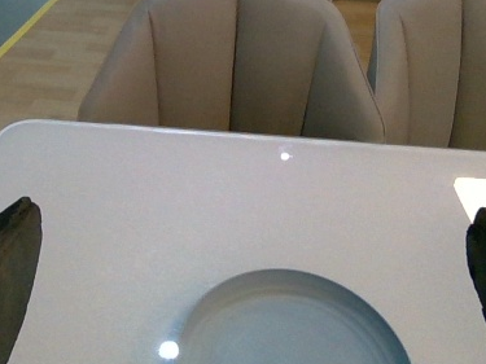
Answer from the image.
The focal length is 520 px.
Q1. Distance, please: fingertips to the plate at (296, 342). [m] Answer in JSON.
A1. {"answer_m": 0.412}

